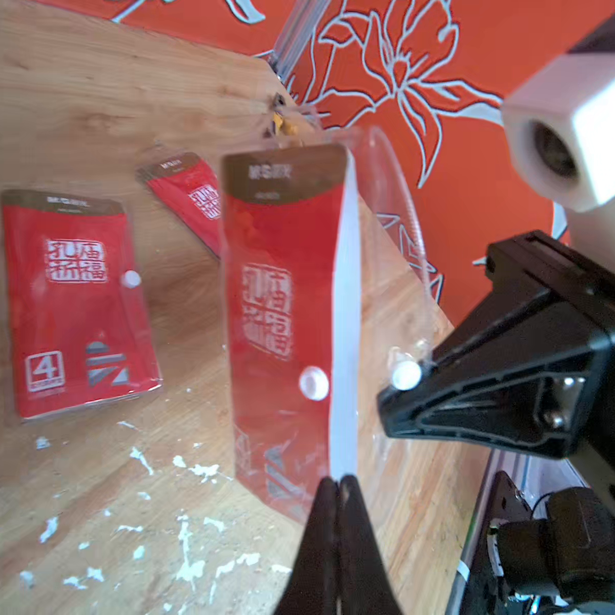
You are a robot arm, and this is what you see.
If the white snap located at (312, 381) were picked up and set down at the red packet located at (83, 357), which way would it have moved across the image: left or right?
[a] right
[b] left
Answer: [b] left
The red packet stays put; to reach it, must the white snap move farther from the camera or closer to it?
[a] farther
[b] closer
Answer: [a] farther
